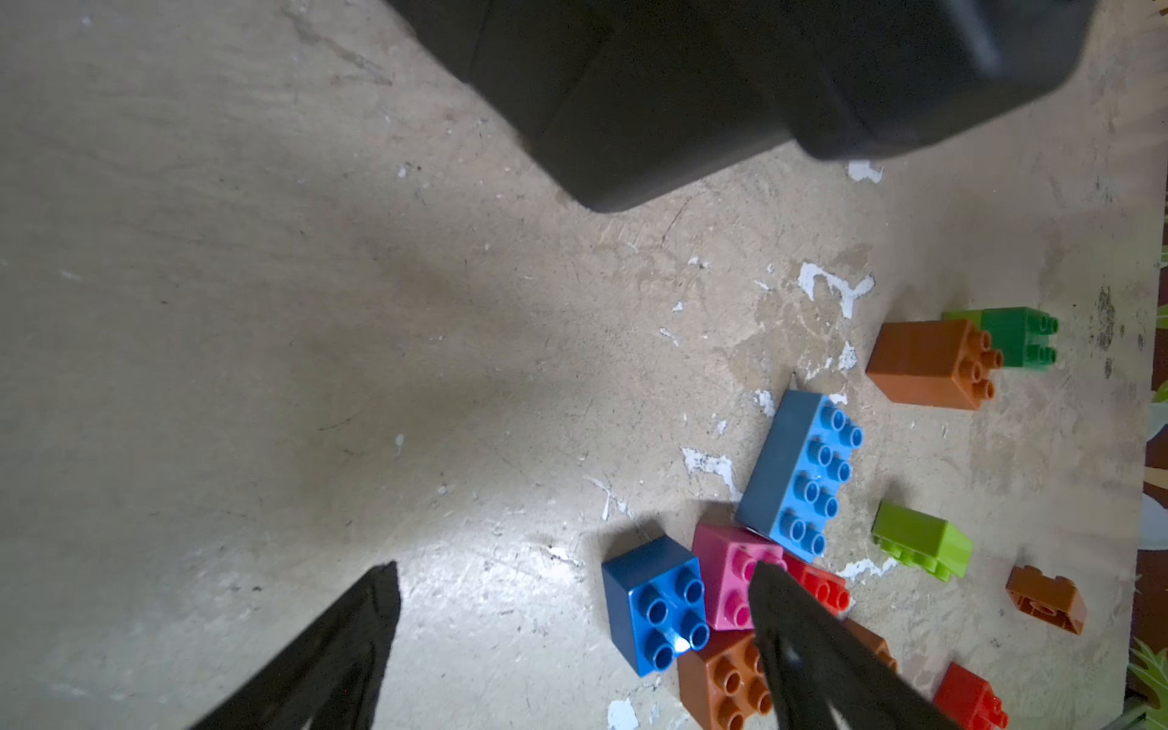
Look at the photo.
the blue square brick span across - 35mm.
